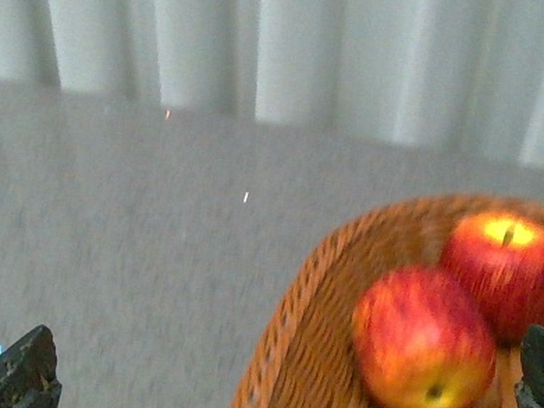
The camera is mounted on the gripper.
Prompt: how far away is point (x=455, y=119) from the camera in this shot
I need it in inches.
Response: 24.7in

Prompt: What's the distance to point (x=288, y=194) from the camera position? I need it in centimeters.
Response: 53.6cm

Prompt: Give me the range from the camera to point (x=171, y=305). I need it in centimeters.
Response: 38.8cm

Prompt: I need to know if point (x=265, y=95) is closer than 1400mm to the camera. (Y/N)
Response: Y

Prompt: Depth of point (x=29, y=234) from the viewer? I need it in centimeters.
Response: 46.1cm

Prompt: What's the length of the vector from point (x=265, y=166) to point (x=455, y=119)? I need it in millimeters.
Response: 219mm

